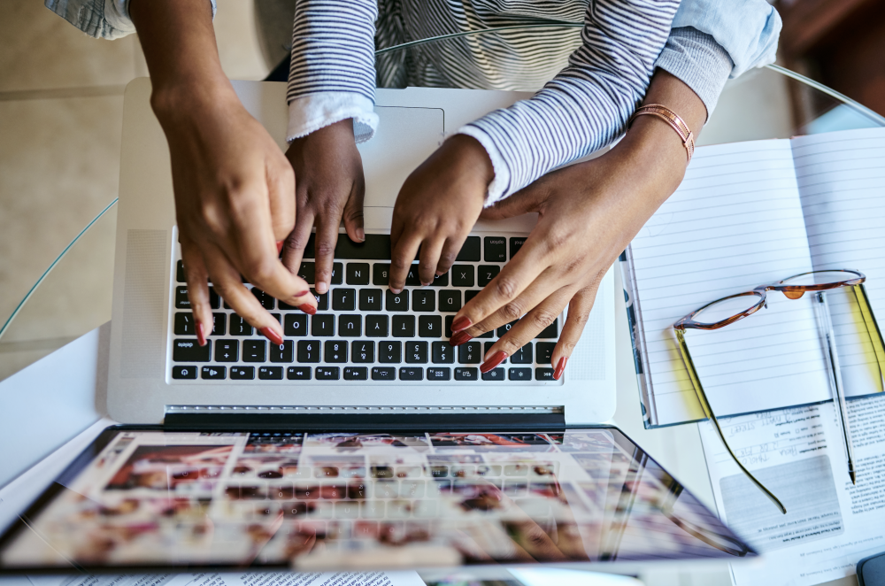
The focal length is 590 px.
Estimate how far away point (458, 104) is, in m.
0.411
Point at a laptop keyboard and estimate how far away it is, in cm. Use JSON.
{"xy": [362, 327], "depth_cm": 38.3}
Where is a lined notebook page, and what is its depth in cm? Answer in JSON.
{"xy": [721, 262], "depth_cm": 44.7}
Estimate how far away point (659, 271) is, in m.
0.445
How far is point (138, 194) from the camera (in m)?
0.382
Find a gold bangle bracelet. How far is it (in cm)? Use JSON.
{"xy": [672, 122], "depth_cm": 37.4}
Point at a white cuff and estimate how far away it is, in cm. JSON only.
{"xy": [331, 114], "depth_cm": 36.6}
